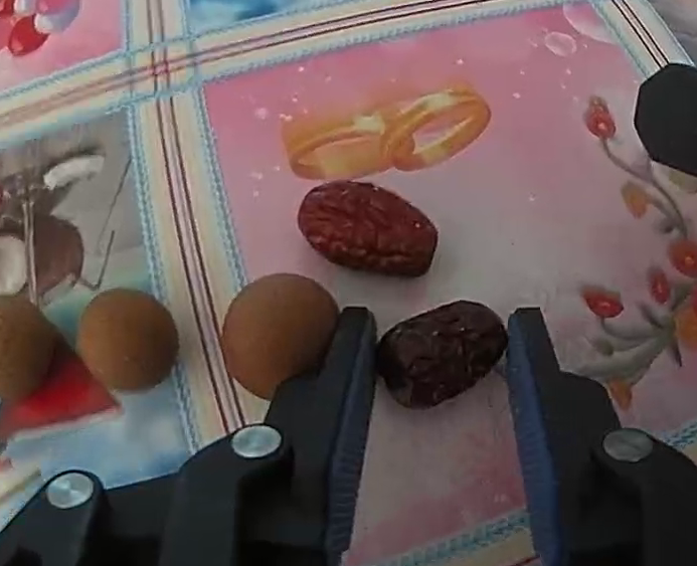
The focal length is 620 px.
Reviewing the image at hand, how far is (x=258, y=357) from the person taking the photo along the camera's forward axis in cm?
11.1

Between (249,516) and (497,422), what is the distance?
6.3cm

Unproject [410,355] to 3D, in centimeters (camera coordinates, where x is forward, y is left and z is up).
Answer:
(11.3, -1.1, -1.3)

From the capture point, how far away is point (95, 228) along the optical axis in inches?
5.48

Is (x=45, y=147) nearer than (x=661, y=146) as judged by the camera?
No

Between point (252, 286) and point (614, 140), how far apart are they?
98mm

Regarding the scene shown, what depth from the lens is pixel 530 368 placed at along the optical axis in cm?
9.5

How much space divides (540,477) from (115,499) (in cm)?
5.7

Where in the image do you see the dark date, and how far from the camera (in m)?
(442, 352), 0.112 m

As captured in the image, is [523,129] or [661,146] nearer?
[661,146]

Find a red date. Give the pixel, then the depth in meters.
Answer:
(366,228), 0.123 meters

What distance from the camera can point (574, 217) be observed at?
13.7 centimetres

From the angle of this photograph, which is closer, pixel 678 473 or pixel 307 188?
pixel 678 473

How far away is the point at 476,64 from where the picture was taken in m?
0.157

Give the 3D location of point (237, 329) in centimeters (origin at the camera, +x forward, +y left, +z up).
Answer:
(11.2, 2.0, -0.9)

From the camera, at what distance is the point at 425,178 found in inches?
5.62

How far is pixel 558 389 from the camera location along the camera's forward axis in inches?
3.51

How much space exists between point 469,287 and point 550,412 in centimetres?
5.1

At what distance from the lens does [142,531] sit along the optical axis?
72 mm
